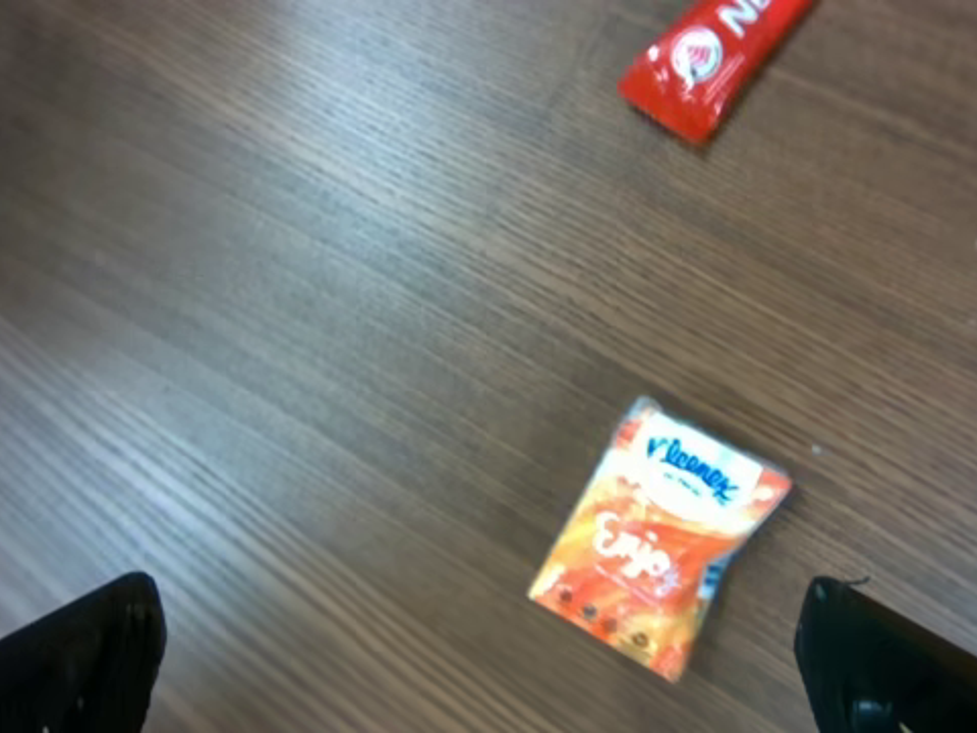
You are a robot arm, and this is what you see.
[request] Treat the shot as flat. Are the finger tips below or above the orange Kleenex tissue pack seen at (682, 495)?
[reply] The finger tips appear below the orange Kleenex tissue pack seen at (682, 495) in the shot.
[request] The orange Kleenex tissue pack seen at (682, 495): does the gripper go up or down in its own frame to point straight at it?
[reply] Shift down.
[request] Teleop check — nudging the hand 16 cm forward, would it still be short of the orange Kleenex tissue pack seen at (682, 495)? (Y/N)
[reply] N
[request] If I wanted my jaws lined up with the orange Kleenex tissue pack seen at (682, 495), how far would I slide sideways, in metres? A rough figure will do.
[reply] Around 0.06 m right.
